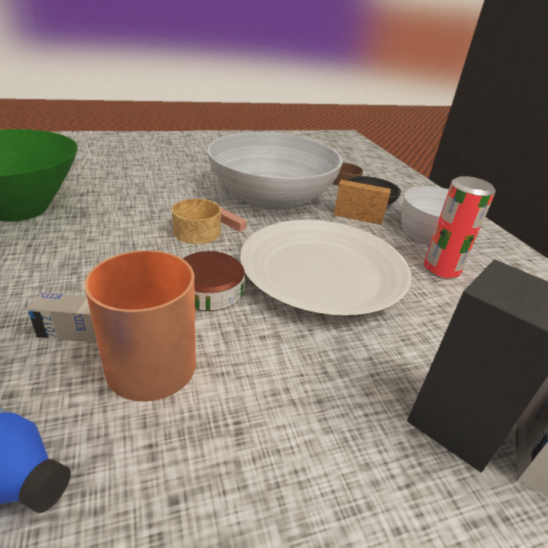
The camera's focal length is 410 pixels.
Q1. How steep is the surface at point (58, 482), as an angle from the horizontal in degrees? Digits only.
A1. 90

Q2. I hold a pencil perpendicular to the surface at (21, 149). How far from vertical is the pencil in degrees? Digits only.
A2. 59

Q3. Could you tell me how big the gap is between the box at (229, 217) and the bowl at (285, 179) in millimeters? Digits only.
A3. 36

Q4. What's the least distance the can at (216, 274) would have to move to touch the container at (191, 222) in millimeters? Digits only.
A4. 71

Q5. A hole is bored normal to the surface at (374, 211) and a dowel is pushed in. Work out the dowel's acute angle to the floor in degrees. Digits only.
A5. 0

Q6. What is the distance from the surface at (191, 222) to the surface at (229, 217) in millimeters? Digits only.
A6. 80

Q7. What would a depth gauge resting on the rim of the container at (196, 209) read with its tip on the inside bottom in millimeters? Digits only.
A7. 35

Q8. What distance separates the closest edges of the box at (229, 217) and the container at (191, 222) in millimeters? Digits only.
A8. 13

